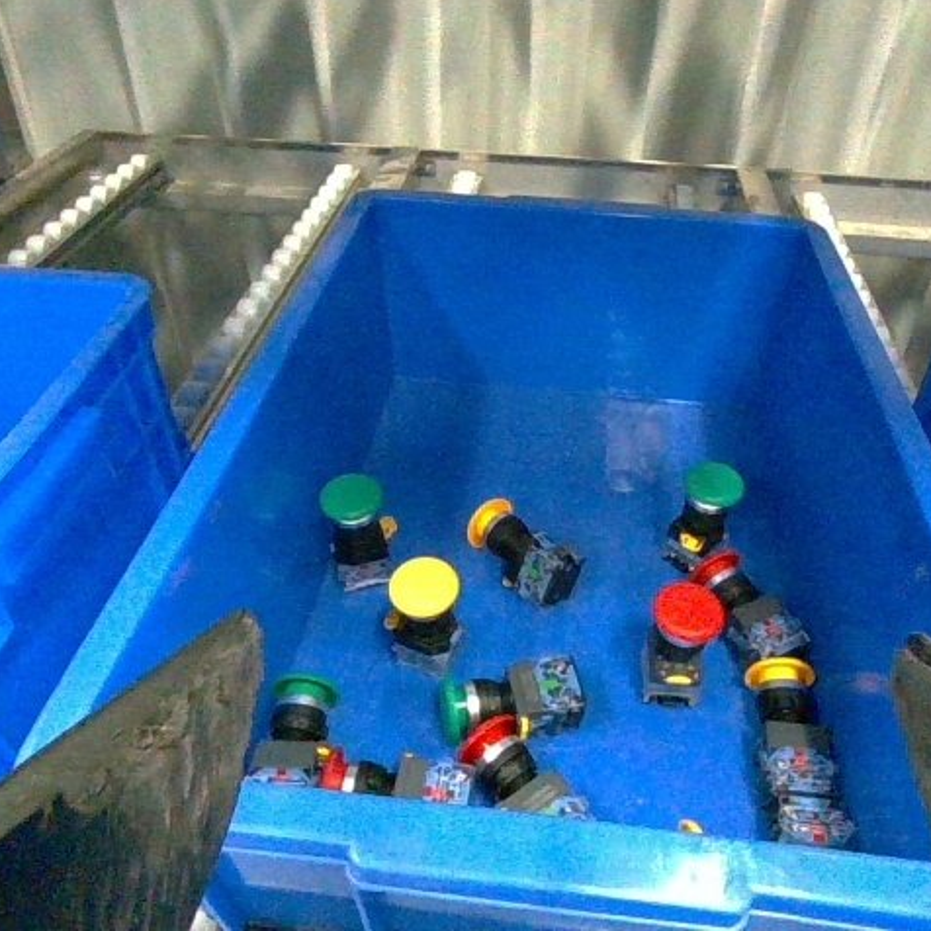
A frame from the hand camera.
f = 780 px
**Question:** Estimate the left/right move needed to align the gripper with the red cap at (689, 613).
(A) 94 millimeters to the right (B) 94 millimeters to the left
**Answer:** (A)

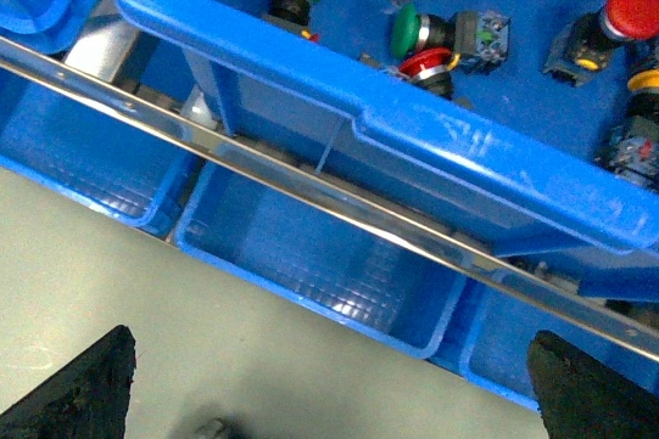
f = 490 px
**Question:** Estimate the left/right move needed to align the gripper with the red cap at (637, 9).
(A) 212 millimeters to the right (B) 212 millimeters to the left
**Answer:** (A)

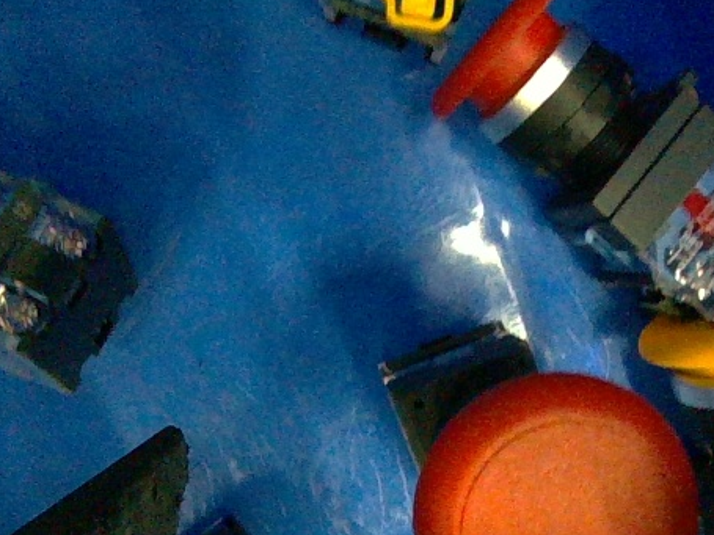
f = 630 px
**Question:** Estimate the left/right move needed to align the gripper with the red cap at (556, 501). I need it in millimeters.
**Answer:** 13 millimeters to the right.

